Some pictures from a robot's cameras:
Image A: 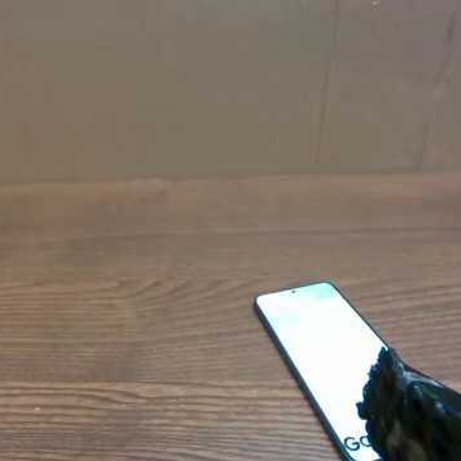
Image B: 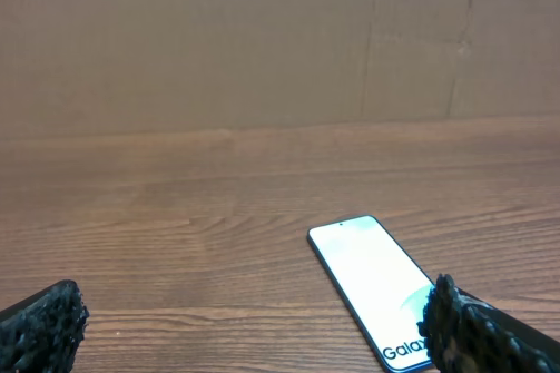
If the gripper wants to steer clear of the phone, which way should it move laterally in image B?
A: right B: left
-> B: left
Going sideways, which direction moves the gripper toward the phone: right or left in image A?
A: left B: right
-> B: right
